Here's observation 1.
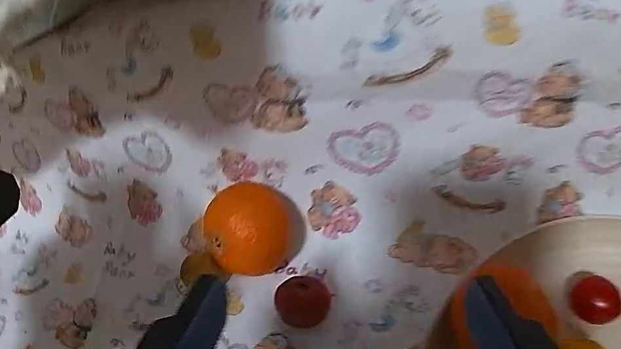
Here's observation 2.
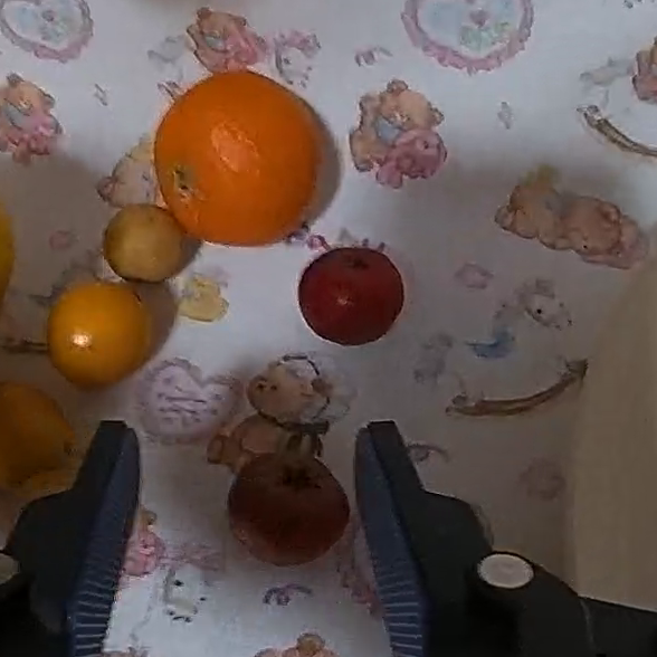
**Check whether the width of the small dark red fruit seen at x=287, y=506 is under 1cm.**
no

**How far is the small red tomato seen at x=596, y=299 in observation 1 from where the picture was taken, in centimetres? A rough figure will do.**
About 15cm.

